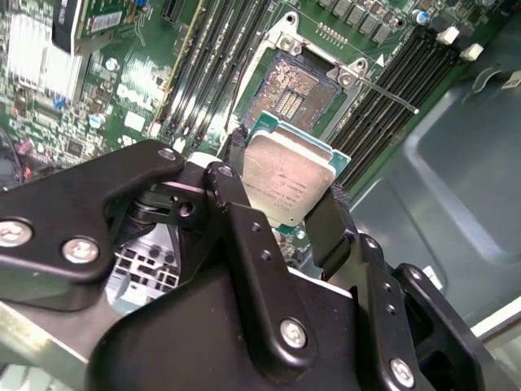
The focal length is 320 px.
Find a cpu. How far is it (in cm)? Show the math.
Pixel: (295, 172)
Edge pixels: (244, 150), (322, 195)
Size in pixels = √((322 - 244)² + (195 - 150)²) = 90 px
Real size ≈ 4.2 cm
Distance = focal length × real size / size in pixels = 320 × 4.2 / 90 = 14.9 cm
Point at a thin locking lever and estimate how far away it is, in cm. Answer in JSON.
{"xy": [393, 96], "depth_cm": 22.1}
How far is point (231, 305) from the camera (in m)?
0.071
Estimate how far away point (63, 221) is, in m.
0.064
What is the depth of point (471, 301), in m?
0.146
